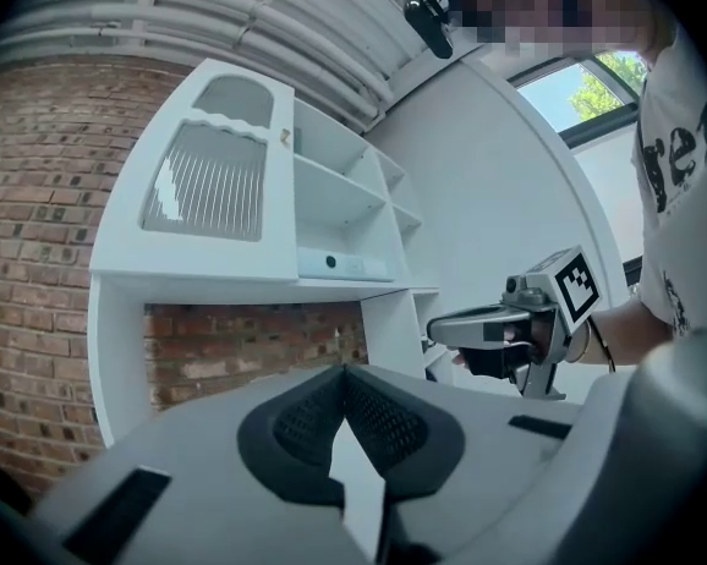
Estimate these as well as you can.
the surface at (x=310, y=361) to the surface at (x=360, y=146) dist:
94.0 centimetres
the surface at (x=262, y=278) distance from viewpoint:
25.9 centimetres
the surface at (x=310, y=361) compared to the surface at (x=219, y=328), nearer:
the surface at (x=219, y=328)
the surface at (x=350, y=214) depth from viewpoint:
70.9 centimetres
the surface at (x=417, y=251) depth (from camera):
90.0 centimetres
